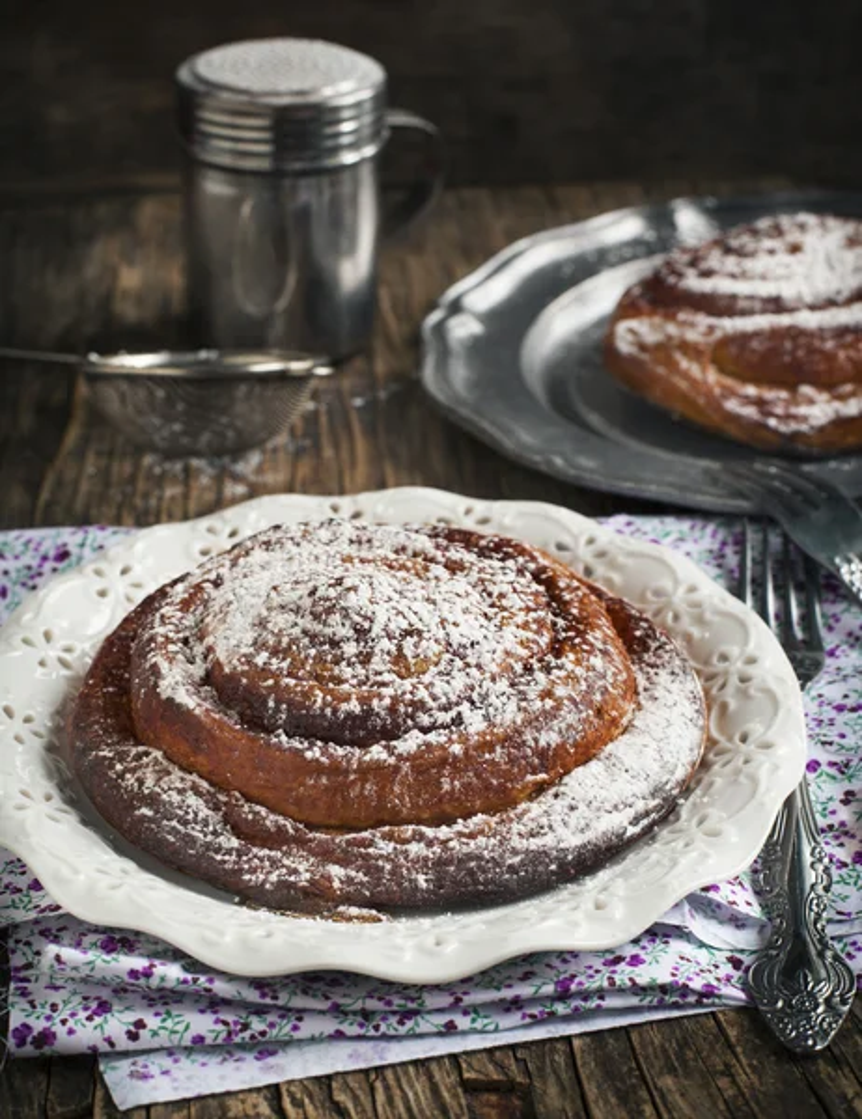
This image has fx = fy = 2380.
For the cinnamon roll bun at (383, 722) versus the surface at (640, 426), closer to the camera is the cinnamon roll bun at (383, 722).
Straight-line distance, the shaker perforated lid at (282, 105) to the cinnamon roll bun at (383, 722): 12.8 inches.
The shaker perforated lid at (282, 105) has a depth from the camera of 30.5 inches.
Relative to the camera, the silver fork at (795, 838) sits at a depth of 20.9 inches.
